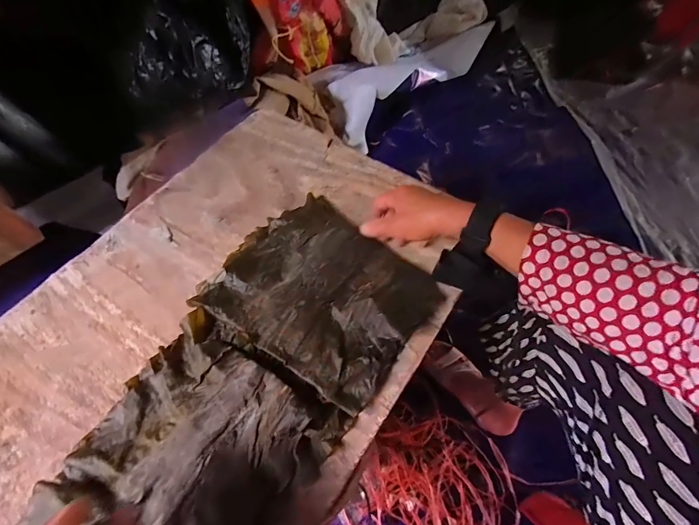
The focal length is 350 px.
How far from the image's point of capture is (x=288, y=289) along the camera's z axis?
0.418 m

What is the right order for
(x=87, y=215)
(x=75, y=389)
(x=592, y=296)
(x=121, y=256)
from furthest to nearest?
1. (x=87, y=215)
2. (x=121, y=256)
3. (x=75, y=389)
4. (x=592, y=296)

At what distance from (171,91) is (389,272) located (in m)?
0.675

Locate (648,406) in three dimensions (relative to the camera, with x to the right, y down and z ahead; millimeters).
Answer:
(270, 130, 314)

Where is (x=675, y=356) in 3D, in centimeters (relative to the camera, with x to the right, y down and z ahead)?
(25.1, 7.2, 26.9)

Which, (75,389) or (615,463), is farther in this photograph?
(75,389)

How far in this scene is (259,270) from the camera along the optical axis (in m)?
0.431

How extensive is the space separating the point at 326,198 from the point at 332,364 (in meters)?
0.244

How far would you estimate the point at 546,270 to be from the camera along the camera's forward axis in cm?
31.3

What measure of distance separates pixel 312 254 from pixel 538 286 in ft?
0.819

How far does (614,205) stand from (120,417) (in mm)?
1192

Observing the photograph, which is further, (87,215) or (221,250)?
(87,215)

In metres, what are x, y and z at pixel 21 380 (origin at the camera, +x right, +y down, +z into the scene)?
(-0.377, 0.135, 0.390)

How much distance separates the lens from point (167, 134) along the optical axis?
83.3 centimetres

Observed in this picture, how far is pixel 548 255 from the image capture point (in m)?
0.308

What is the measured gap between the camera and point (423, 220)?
1.225ft

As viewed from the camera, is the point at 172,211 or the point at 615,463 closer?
the point at 615,463

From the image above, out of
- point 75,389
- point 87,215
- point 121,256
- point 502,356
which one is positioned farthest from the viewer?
point 87,215

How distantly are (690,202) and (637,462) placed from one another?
1005 mm

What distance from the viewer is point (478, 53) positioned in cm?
134.9

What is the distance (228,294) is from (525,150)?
1088 mm

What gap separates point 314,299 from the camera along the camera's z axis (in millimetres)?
412

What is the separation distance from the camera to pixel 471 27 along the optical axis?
1.287 meters
